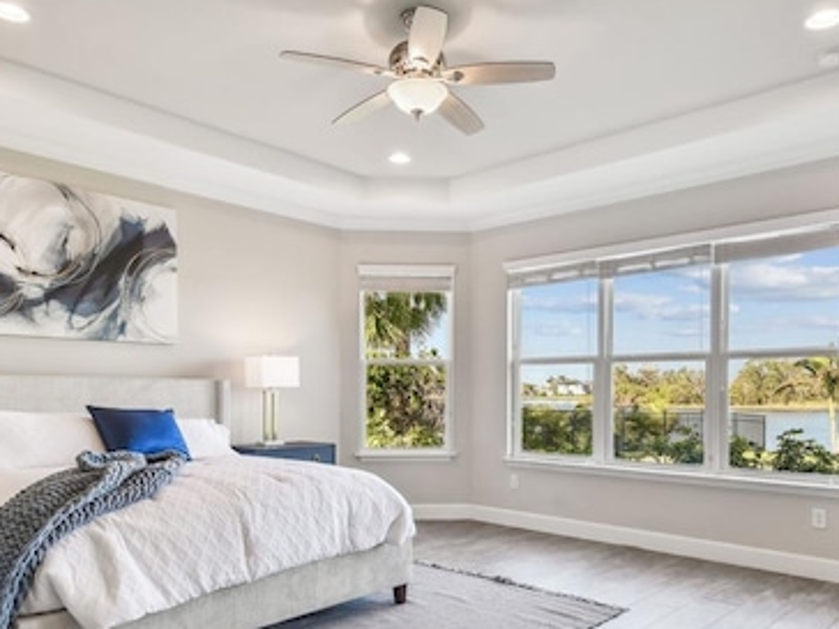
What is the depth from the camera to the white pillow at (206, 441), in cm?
432.8
